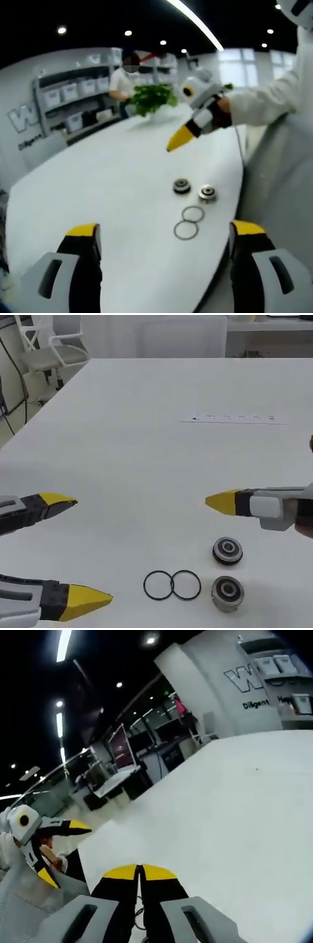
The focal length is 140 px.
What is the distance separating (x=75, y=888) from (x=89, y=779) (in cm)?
392.8

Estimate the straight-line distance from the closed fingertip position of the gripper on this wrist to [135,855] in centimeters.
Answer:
21.3

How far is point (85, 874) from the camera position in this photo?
0.297 m

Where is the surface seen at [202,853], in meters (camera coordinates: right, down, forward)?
(0.091, 0.125, 0.232)

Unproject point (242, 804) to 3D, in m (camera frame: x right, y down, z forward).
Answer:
(0.215, 0.040, 0.292)

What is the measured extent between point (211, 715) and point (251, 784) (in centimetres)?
215.1

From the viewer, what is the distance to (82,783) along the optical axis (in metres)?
3.648

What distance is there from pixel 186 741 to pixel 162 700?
67.38 inches

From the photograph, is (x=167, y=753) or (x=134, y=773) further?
(x=167, y=753)

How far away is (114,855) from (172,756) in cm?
211.9

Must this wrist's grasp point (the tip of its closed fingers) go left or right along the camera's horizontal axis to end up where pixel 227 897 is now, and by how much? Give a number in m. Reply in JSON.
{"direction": "right", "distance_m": 0.121}

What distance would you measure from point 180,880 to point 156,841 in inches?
5.49

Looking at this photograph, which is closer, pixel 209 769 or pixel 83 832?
pixel 83 832

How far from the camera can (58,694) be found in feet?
5.878

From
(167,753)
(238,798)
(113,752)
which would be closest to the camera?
(238,798)

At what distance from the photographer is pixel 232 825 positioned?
0.255 m

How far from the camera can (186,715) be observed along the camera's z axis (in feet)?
7.351

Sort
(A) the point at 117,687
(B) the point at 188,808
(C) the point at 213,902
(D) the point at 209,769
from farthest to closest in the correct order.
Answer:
(A) the point at 117,687 → (D) the point at 209,769 → (B) the point at 188,808 → (C) the point at 213,902

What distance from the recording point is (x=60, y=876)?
0.228 meters

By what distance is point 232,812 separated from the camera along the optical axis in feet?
0.943

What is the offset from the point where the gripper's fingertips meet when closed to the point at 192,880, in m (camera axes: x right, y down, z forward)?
(0.077, 0.085, 0.068)

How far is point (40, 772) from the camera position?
3.579 m

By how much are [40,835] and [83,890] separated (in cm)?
17.8

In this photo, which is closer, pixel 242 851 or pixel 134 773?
pixel 242 851

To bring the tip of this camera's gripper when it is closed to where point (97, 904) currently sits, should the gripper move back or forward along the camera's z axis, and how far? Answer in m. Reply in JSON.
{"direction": "back", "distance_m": 0.080}

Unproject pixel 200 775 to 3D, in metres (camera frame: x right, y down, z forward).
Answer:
(0.186, -0.046, 0.560)

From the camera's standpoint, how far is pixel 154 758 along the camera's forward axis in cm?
225.4
